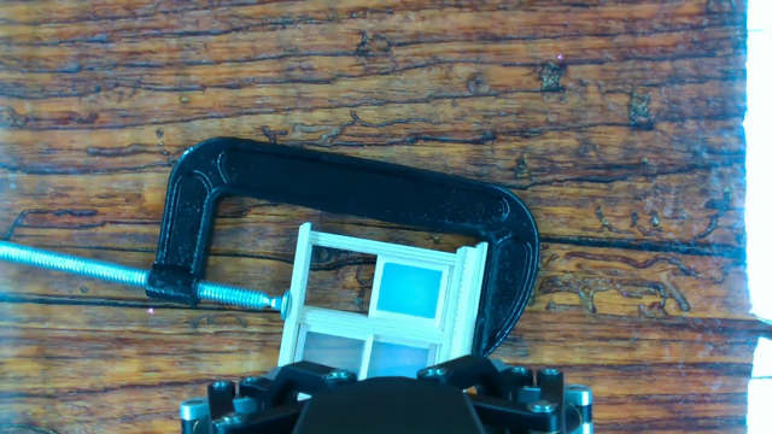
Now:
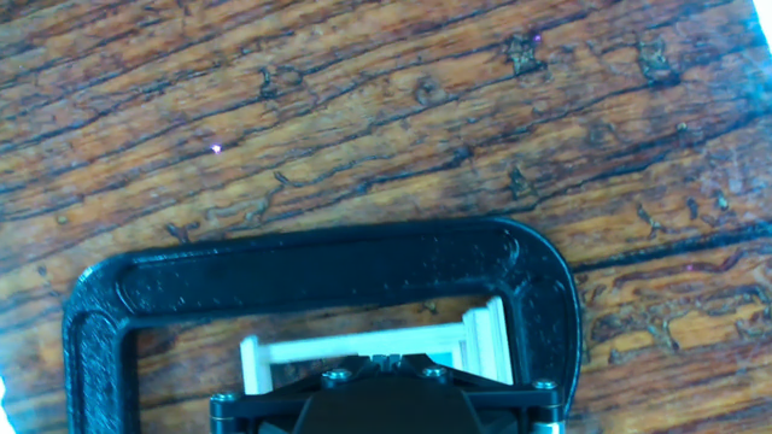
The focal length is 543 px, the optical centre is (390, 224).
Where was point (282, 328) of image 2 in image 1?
[326, 224]
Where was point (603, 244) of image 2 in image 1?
[566, 226]
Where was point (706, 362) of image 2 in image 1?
[611, 326]
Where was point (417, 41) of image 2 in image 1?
[480, 45]
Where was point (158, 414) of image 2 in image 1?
[221, 261]
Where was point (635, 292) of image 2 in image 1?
[577, 265]
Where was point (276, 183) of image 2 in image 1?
[350, 119]
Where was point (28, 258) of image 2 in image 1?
[151, 121]
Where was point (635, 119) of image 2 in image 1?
[613, 146]
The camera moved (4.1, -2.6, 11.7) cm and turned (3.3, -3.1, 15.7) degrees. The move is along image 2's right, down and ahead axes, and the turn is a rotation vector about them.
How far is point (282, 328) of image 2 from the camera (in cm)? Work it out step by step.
In image 1: (326, 224)
Lens distortion: small
Without the rotation = (326, 224) rotated by (-3.3, 3.1, -15.7) degrees = (362, 268)
Parallax in x = 362 - 282 = 80 px
Pixels from centre = 362 - 390 = -28 px
Depth = (focal length * move right - pixels from centre * move ahead) / parallax = (543 * 4.1 - (-28) * 11.7) / 80 = (2226.3 - (-327.6)) / 80 = 2553.9 / 80 = 31.9 cm
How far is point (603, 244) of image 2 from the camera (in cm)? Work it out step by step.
In image 1: (566, 226)
Lens distortion: small
Without the rotation = (566, 226) rotated by (-3.3, 3.1, -15.7) degrees = (597, 205)
Parallax in y = 205 - 244 = -39 px
Pixels from centre = 205 - 224 = -19 px
Depth = (focal length * move down - pixels from centre * move ahead) / parallax = (543 * (-2.6) - (-19) * 11.7) / (-39) = (-1411.8 - (-222.3)) / (-39) = -1189.5 / (-39) = 30.5 cm
